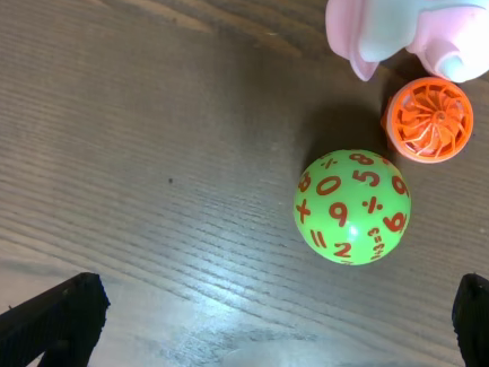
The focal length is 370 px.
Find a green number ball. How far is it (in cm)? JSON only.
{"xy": [351, 204], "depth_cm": 18.2}
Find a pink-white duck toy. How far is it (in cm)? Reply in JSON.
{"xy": [448, 24], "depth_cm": 19.6}
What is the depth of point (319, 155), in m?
0.246
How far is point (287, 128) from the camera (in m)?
0.246
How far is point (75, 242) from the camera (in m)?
0.252
